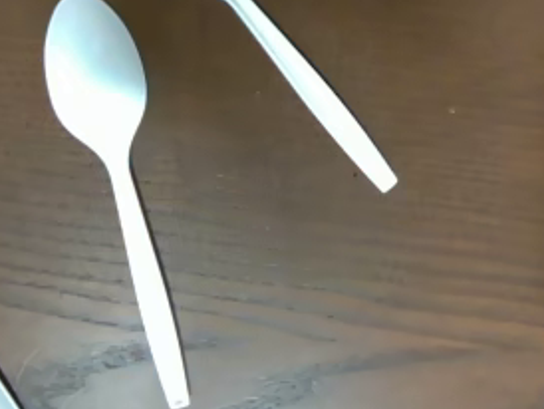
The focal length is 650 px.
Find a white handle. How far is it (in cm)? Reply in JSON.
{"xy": [143, 265], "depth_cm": 25.5}
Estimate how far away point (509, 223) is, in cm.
26.8
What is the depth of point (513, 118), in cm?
26.8
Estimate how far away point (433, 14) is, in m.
0.264
